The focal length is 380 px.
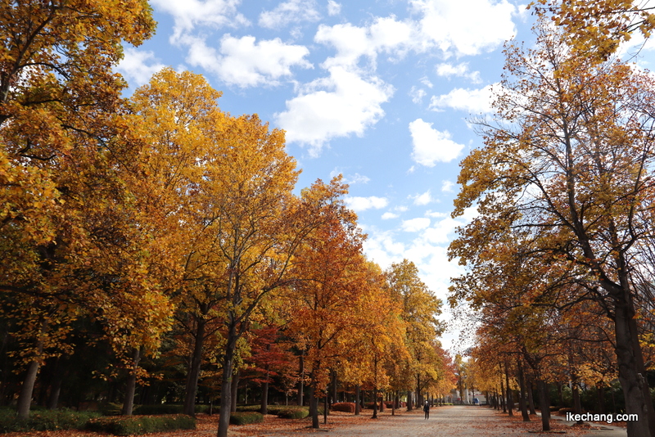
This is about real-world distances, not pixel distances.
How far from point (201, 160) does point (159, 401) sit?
135 feet

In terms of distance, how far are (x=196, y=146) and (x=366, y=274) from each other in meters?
13.2

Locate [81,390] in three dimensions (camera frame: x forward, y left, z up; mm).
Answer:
(28125, 18028, -12629)

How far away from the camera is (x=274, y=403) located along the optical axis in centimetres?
5350

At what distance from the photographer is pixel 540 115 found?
1314 centimetres

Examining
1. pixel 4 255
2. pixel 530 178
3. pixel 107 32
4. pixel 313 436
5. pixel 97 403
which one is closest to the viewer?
pixel 107 32

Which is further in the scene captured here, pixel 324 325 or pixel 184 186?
pixel 324 325

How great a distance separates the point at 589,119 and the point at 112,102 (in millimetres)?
13691

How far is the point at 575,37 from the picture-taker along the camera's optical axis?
616 centimetres

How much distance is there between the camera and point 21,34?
25.0 feet

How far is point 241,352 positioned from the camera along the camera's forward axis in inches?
856

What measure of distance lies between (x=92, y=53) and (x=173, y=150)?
275 inches

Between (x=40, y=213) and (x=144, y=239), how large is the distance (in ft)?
8.51

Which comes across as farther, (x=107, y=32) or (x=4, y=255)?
(x=4, y=255)

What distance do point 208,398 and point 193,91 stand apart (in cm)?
4579

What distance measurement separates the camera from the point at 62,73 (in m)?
8.47

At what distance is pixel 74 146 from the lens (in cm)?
873

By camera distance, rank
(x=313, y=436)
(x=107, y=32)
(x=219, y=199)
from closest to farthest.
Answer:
(x=107, y=32), (x=219, y=199), (x=313, y=436)

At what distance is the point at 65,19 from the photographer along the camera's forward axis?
7781 mm

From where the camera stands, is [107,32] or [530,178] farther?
[530,178]

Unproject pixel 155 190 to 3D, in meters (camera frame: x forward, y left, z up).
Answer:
(12.24, 5.50, 0.90)

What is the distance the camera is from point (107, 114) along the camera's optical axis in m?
8.46

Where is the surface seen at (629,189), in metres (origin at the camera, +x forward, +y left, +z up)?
(11.59, -9.11, 0.88)
